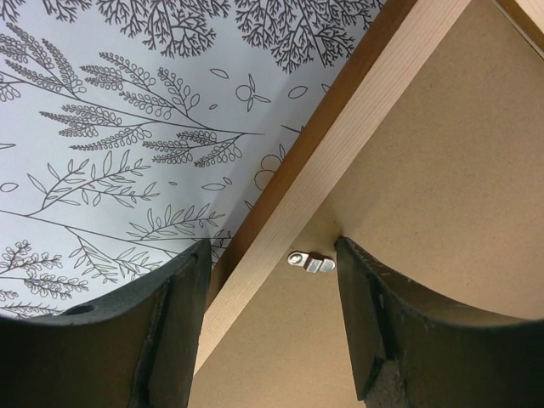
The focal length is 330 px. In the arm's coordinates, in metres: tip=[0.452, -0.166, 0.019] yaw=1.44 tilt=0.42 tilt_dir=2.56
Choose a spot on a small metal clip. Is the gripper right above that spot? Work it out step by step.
Small metal clip: at (314, 263)
Spot straight below the gripper: (272, 248)
Gap right in the image ≈ 0.019 m
Gap up in the image ≈ -0.008 m
Image right, in the arm's axes = (cos(yaw), sin(yaw)) = (cos(1.44), sin(1.44)) = (0.130, 0.991)
Image up, in the arm's axes = (-sin(yaw), cos(yaw)) = (-0.991, 0.130)
Move = gap right · image right + gap up · image up = 0.019 · (0.130, 0.991) + (-0.008) · (-0.991, 0.130) = (0.010, 0.018) m
New position = tip + move = (0.452, -0.166) + (0.010, 0.018) = (0.462, -0.148) m
Length of the move = √(0.010² + 0.018²) = 0.021 m
Lined up (within 0.02 m)? 0.021 ≥ 0.02, so no
